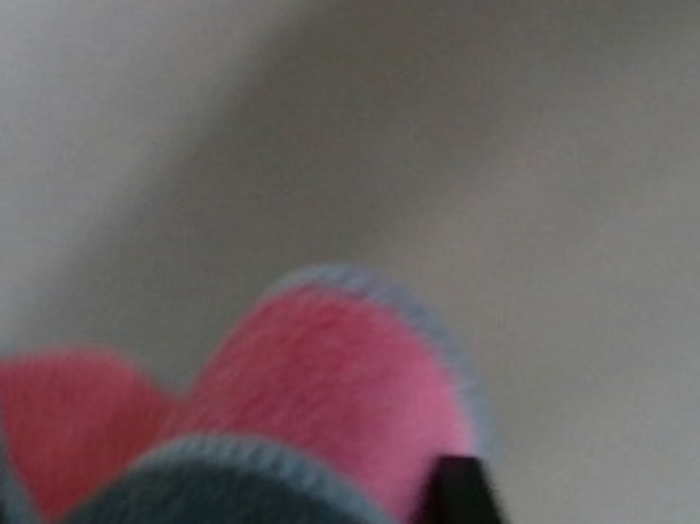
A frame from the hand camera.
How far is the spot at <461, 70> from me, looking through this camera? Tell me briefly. In camera coordinates, the spot at <461, 70> has a depth of 400 millimeters.
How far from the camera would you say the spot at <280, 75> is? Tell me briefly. In camera coordinates, the spot at <280, 75> has a depth of 404 millimeters.
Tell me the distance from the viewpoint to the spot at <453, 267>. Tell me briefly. The camera sees the spot at <453, 267> at a depth of 449 millimeters.
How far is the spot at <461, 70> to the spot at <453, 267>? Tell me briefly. The spot at <461, 70> and the spot at <453, 267> are 91 millimeters apart.
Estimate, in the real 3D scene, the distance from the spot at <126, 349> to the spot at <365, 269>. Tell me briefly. The spot at <126, 349> and the spot at <365, 269> are 120 millimeters apart.
